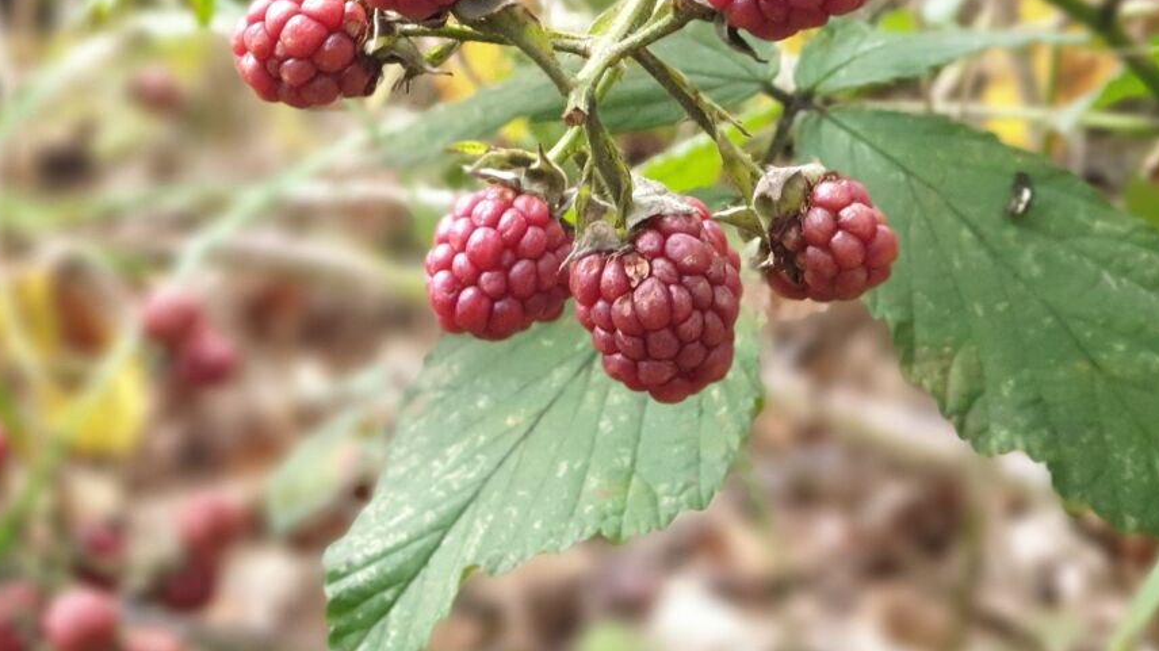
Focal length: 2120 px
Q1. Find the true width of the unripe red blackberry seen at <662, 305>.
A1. 0.6 inches

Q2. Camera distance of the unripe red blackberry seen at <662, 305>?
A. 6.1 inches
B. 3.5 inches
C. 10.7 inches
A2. A.

